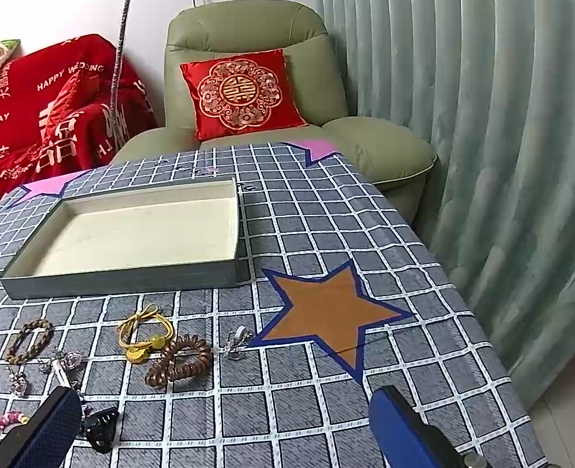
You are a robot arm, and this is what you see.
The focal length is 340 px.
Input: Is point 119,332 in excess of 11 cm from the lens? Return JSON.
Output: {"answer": true}
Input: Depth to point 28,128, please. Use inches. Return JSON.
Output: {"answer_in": 53}
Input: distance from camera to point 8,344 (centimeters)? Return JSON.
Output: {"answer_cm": 26}
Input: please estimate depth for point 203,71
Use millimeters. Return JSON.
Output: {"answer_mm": 1213}
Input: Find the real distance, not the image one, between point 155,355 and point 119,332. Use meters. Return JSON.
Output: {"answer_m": 0.04}
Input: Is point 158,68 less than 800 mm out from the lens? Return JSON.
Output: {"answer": false}
